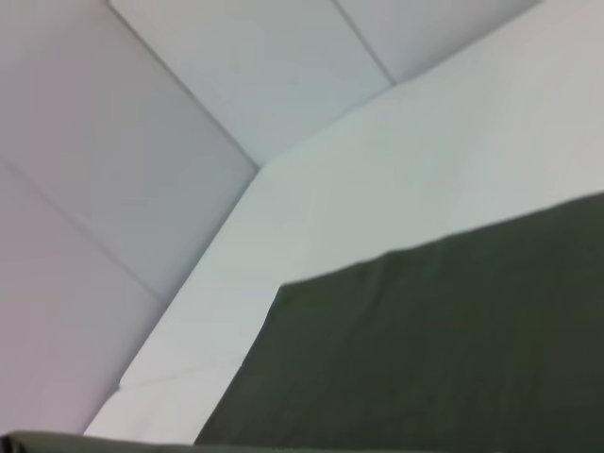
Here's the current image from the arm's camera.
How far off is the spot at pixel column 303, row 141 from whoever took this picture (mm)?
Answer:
Roughly 1187 mm from the viewpoint.
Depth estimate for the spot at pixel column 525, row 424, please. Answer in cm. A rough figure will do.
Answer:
I'd say 35 cm.
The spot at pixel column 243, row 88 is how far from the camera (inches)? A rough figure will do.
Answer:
It's 45 in away.
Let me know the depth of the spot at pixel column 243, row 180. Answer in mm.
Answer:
I'd estimate 1251 mm.
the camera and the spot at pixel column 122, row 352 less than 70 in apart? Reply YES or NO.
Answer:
YES.
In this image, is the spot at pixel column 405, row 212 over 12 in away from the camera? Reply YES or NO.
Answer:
YES.
